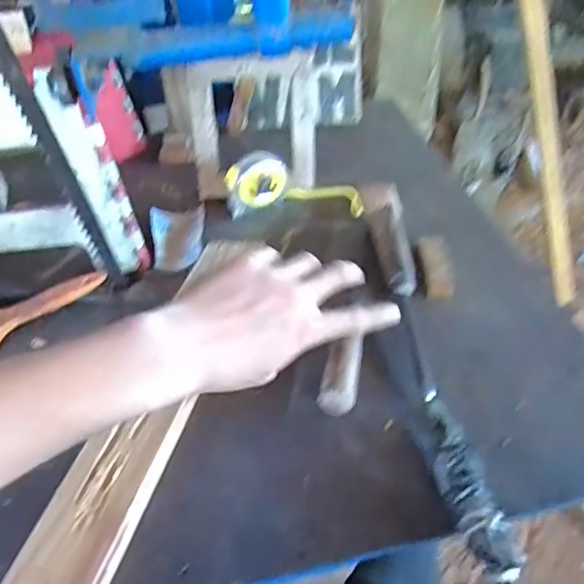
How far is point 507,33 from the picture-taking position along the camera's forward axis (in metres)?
1.381

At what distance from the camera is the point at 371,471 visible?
1.390 ft

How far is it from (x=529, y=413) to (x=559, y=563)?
2.703ft

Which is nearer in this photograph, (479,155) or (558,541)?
(558,541)

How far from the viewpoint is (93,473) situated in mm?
404

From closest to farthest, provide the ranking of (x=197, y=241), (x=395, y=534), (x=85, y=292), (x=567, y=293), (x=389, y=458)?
(x=395, y=534) < (x=389, y=458) < (x=85, y=292) < (x=197, y=241) < (x=567, y=293)

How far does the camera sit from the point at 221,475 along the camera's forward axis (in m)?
0.420

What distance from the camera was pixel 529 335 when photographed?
504 millimetres

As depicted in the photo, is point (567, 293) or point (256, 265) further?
point (567, 293)

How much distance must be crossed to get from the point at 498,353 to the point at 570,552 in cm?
83.0

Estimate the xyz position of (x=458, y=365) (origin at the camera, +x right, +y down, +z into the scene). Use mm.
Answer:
(146, 65, 483)

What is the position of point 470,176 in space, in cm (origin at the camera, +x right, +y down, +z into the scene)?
(51.3, -33.2, 157.3)

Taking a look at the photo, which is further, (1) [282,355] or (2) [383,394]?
(2) [383,394]

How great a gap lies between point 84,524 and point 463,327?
35.6 centimetres

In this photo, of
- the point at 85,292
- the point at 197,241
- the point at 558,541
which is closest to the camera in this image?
the point at 85,292

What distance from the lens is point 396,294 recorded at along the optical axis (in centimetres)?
53.2

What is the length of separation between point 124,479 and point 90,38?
342 mm

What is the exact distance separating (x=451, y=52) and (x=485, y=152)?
282mm

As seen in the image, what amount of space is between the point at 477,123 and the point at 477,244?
101.4 cm

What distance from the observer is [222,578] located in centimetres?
37.5

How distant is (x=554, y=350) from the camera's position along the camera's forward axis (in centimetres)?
49.0

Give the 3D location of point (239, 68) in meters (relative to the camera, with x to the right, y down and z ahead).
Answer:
(-0.059, -0.253, 0.619)

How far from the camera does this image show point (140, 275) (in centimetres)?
58.5
